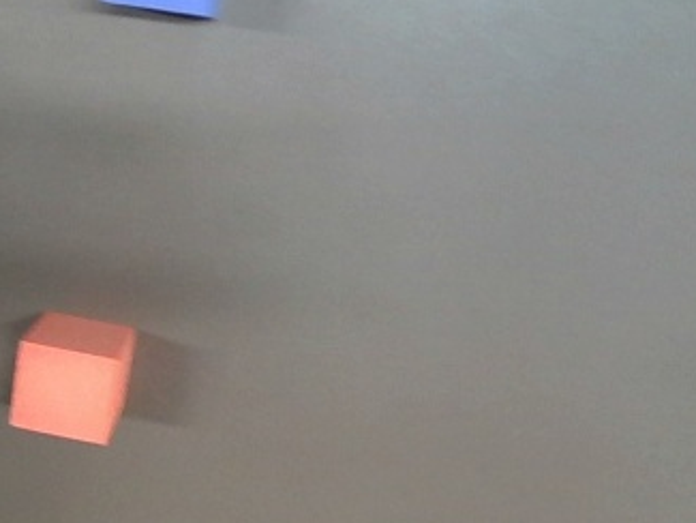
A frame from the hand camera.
what depth is the surface at x=589, y=28 at
[A] 0.811 metres
[B] 1.907 metres
[C] 1.243 metres
[D] 0.528 metres
D
Which of the surface at x=341, y=425 and the surface at x=153, y=48 is at the front, depth-wise?
[A] the surface at x=341, y=425
[B] the surface at x=153, y=48
B
Guess how far the surface at x=568, y=84 is from the lens.
[A] 0.537 metres
[B] 0.795 metres
A
